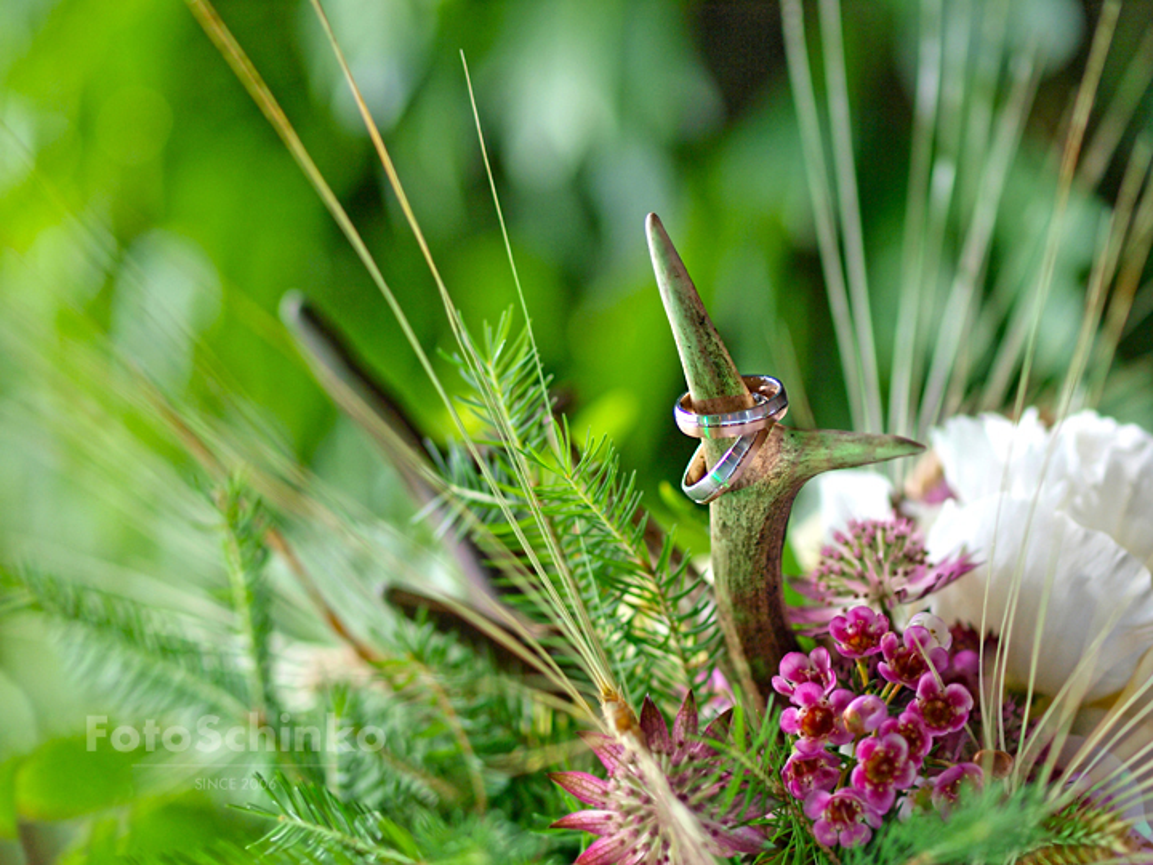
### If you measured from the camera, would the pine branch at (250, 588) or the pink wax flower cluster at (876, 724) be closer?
It looks like the pink wax flower cluster is nearer.

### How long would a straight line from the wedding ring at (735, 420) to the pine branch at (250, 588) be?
~5.6 in

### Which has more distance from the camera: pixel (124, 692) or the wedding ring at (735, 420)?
Pixel (124, 692) is the more distant one.

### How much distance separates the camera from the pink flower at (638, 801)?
That's 7.5 in.

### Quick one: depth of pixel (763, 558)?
It's 8.1 in away.

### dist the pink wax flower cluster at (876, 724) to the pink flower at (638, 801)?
Straight line: 1.7 in.

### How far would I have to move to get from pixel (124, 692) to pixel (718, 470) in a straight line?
6.9 in

